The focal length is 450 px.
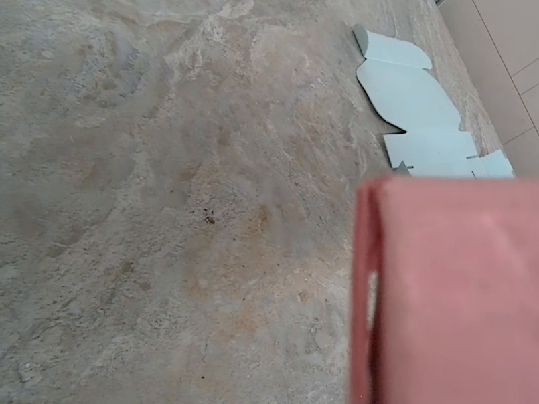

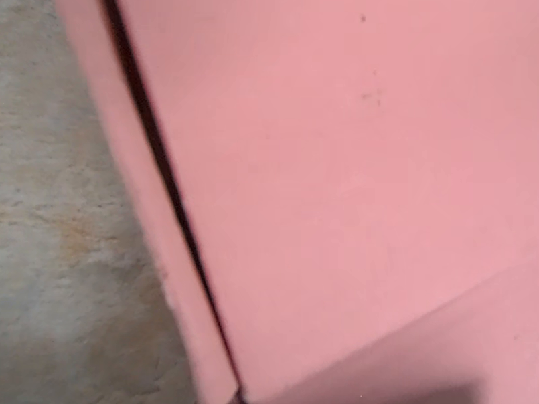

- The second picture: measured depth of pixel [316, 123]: 83 millimetres
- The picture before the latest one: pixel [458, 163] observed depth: 567 millimetres
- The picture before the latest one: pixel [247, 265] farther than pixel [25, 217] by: 60 millimetres
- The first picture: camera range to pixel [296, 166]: 383 millimetres
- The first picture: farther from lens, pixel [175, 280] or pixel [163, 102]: pixel [163, 102]
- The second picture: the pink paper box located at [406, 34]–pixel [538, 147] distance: 42 millimetres
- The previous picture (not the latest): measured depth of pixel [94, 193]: 280 millimetres
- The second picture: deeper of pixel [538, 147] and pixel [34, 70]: pixel [34, 70]
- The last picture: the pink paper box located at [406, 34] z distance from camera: 86 millimetres
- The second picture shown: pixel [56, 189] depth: 117 millimetres
